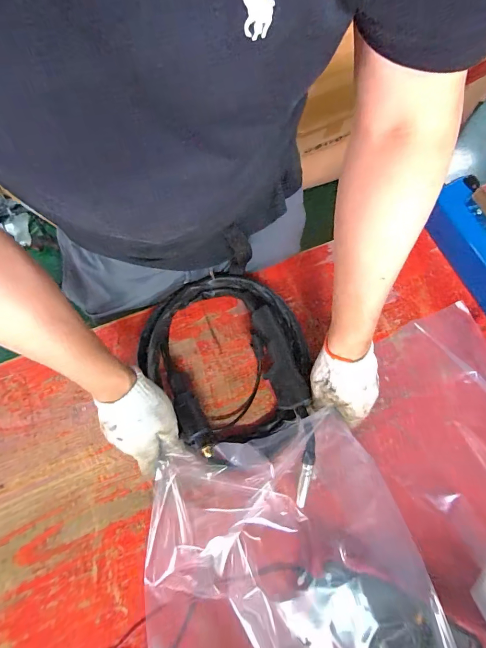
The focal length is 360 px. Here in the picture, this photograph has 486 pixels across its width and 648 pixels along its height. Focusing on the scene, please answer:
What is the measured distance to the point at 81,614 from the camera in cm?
45.2

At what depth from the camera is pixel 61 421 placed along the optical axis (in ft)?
1.76

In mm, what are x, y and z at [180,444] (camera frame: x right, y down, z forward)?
(-82, 158, 467)

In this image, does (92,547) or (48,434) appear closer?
(92,547)

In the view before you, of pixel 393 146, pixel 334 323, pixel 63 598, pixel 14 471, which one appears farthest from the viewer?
pixel 14 471

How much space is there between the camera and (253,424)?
0.52 m

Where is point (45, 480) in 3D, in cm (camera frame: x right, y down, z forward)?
(-28.1, 22.4, 50.6)

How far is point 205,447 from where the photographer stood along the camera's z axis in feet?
1.49

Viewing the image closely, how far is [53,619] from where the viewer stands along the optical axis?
1.485 ft

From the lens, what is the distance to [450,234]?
1.881 ft

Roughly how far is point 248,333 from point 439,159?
0.35m

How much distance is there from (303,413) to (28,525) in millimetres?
408

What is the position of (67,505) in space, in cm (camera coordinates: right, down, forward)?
(-24.4, 25.3, 49.4)

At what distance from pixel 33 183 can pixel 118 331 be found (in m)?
0.28

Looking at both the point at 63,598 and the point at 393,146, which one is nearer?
the point at 393,146

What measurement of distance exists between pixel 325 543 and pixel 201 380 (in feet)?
0.88

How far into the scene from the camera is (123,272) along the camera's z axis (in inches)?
21.00

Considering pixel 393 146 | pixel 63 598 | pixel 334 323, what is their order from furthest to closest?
pixel 63 598
pixel 334 323
pixel 393 146

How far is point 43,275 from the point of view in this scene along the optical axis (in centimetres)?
36.7

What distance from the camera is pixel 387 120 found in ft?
0.97

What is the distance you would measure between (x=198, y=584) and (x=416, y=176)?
51.3 cm

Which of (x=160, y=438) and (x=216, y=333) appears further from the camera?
(x=216, y=333)

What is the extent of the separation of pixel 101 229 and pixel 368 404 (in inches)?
14.83
